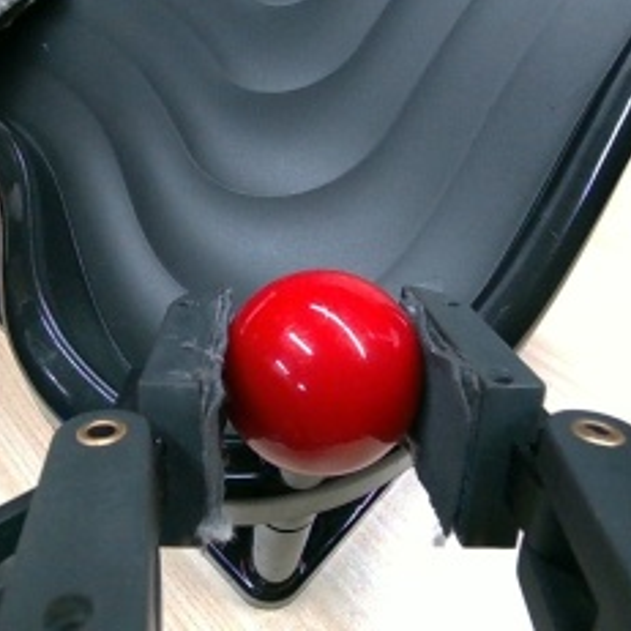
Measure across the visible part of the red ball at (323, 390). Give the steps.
Actual size ≈ 3.1 cm
Endpoints: (323, 271), (323, 473)
Size in pixels = 473 - 271 = 202 px
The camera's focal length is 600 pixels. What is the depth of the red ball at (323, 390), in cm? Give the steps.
Distance = focal length × actual size / size in pixels = 600 × 3.1 / 202 = 9.2 cm
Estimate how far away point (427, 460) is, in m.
0.086
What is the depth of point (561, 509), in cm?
6.3
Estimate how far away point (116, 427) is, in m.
0.070
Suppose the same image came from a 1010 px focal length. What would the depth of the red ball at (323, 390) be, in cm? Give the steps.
Distance = focal length × actual size / size in pixels = 1010 × 3.1 / 202 = 15.5 cm
